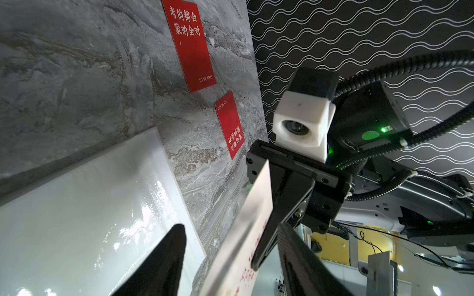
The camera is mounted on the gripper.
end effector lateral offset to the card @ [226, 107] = 0.7 inches to the left.
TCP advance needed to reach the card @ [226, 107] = 13.2 inches.
